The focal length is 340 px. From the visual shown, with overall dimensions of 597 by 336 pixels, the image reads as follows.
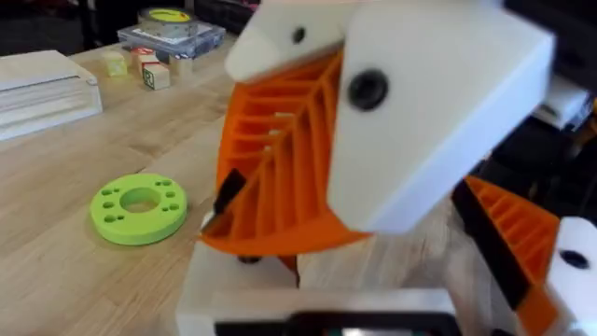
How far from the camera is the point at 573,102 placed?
4.13 inches

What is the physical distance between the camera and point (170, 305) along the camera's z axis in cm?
28.3

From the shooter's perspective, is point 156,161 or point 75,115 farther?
point 75,115

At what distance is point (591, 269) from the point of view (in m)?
0.165

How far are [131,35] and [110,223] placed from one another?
47.3 centimetres

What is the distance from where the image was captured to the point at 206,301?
10.8 centimetres

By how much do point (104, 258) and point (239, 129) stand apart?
237 millimetres

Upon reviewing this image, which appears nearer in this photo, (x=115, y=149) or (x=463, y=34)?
(x=463, y=34)

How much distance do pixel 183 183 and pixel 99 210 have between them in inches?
3.84

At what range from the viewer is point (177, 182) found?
39.9 centimetres

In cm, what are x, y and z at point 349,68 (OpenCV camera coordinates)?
(1.6, -3.0, 10.0)

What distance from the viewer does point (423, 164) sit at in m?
0.084

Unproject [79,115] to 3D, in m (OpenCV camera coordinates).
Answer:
(-0.292, -0.076, 0.459)

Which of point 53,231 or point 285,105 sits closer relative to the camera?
point 285,105

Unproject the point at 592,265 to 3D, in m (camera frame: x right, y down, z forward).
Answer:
(0.145, 0.046, 0.166)

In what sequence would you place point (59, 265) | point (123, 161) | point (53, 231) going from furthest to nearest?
point (123, 161) > point (53, 231) > point (59, 265)

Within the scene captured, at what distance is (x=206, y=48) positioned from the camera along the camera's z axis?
718mm

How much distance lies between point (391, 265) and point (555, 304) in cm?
21.1

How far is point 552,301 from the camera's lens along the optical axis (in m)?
0.156

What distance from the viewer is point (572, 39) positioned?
0.264ft

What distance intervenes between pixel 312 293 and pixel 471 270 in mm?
345

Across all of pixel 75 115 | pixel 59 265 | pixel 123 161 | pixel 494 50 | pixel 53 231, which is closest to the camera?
pixel 494 50
